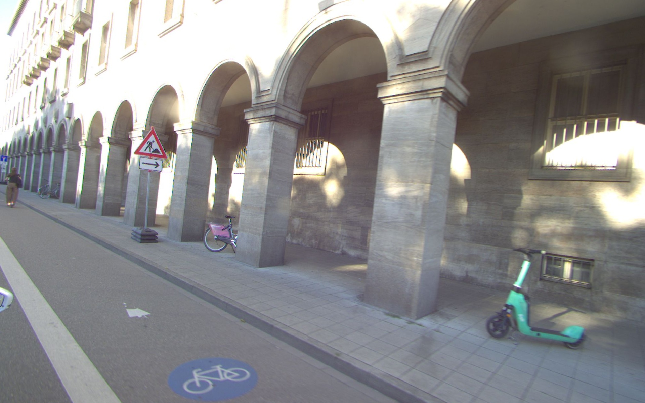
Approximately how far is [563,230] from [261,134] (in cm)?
643

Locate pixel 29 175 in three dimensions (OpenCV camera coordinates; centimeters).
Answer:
(-2560, -291, 2882)

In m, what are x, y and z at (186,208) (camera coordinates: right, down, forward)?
(-3.92, -0.06, 9.47)

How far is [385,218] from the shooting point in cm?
511

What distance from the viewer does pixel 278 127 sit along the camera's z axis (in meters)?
7.16

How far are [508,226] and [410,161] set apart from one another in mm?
3592

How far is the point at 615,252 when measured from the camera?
19.5 ft

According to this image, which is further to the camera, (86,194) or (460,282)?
(86,194)

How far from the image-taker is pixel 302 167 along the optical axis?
37.0ft

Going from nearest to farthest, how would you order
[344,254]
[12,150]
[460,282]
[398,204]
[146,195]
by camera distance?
[398,204] < [460,282] < [344,254] < [146,195] < [12,150]

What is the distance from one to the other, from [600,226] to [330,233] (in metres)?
6.42

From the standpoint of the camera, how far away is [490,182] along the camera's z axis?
739 cm

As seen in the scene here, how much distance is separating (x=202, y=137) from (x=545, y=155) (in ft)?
28.3

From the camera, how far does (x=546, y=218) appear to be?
21.9 ft

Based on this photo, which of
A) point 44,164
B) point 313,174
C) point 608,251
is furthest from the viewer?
point 44,164

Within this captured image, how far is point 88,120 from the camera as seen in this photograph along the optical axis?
648 inches

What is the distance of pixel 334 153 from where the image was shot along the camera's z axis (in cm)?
1042

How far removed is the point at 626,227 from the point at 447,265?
3.27m

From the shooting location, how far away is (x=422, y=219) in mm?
4717

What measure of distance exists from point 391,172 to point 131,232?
8887 millimetres

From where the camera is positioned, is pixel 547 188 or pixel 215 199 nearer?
pixel 547 188

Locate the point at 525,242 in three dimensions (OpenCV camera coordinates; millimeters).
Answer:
(4181, 643, 6874)

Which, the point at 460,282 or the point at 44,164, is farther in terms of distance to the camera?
the point at 44,164
